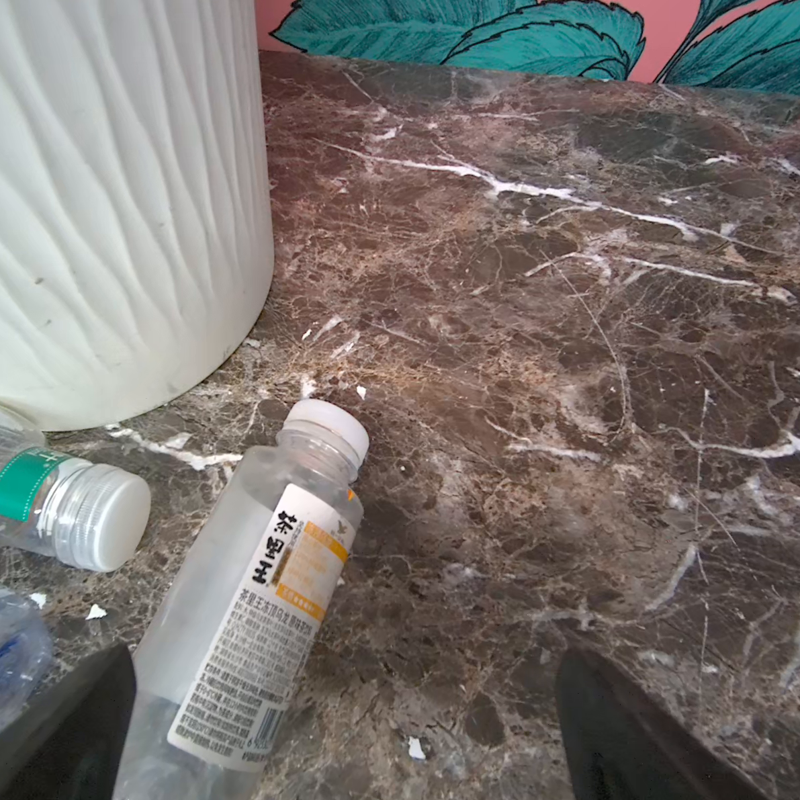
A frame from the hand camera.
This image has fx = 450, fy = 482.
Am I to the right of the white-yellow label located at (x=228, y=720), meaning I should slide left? Yes
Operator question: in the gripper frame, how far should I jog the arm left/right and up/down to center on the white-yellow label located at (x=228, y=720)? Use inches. 1.3 to the left, 2.2 down
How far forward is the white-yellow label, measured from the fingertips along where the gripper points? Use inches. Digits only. 1.0
